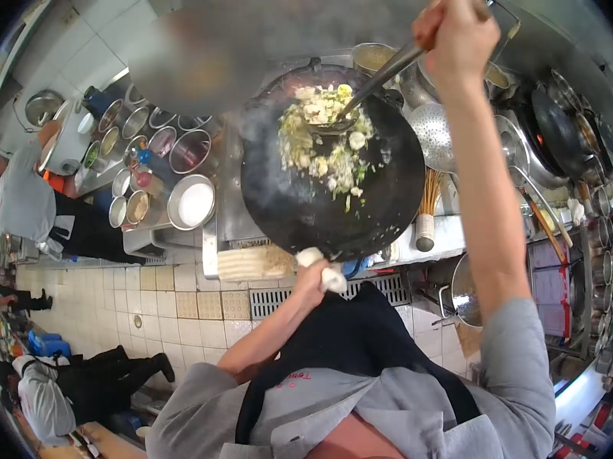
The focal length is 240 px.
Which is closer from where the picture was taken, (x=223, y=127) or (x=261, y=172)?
(x=261, y=172)

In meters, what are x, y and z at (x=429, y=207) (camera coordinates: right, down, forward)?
(0.336, -0.060, 0.582)

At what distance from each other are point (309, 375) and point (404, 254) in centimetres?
42.2

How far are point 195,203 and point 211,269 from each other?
8.11 inches

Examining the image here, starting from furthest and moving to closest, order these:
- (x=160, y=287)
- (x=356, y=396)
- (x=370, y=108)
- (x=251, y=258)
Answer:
(x=160, y=287), (x=251, y=258), (x=370, y=108), (x=356, y=396)

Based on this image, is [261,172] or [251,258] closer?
[261,172]

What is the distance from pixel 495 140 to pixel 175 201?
30.58 inches

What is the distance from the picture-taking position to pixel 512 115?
0.609m

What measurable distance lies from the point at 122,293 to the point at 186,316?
764 mm

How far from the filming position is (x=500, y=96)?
64.4 centimetres

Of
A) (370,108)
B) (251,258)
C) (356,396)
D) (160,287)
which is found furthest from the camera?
(160,287)

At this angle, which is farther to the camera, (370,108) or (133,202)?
(133,202)

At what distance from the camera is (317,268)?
0.472 m

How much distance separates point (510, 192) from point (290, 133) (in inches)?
21.06

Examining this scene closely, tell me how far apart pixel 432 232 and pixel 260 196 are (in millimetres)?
431

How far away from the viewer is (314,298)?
1.530 ft

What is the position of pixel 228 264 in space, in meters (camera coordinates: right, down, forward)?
(-0.232, 0.104, 0.665)

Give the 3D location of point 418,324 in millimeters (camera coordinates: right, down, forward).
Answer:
(683, 585, 1252)

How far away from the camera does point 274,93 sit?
66.6 cm

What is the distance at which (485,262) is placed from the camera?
0.221 meters

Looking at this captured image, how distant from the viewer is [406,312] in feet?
4.111

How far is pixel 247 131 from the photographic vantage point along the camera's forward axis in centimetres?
51.4

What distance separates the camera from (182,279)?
149.2 centimetres
